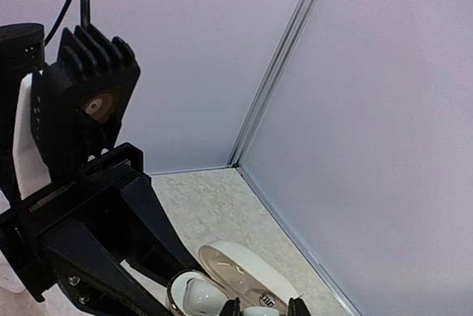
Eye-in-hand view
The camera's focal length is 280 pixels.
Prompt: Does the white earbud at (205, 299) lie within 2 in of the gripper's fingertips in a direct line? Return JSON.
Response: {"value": true}

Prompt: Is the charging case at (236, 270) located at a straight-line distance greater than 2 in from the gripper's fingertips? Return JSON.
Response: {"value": false}

